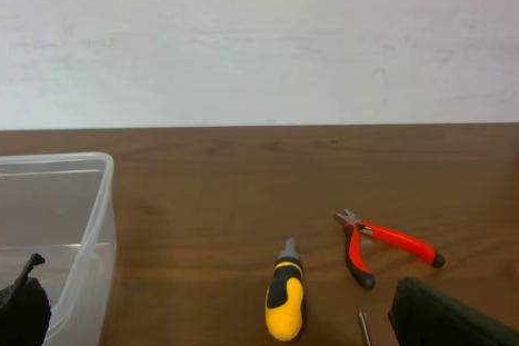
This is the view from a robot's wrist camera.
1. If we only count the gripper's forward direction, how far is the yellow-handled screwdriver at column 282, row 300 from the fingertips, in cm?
13.2
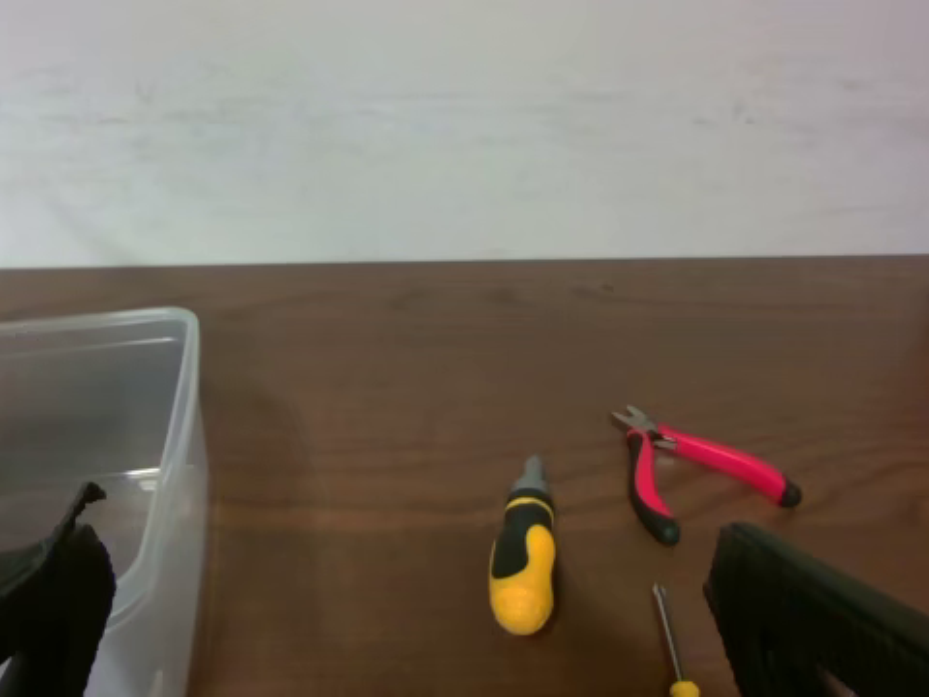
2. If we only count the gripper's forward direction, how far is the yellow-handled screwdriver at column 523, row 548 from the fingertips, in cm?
14.0
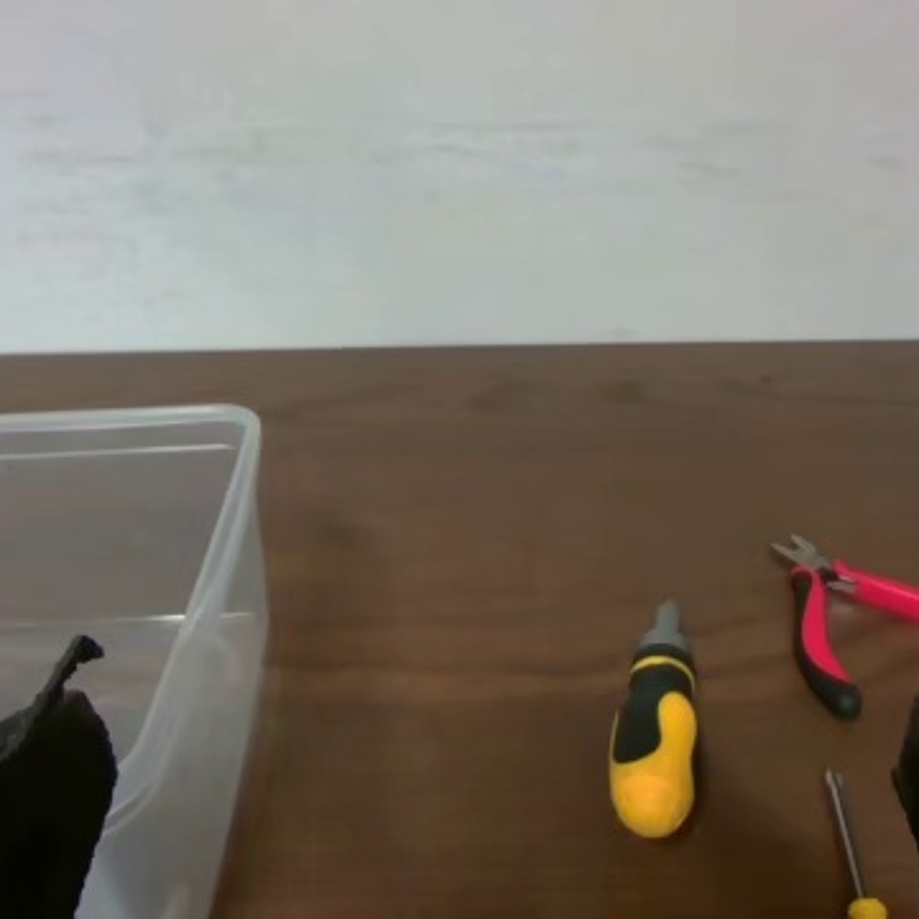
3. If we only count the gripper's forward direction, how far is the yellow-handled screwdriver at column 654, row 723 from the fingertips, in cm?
14.0
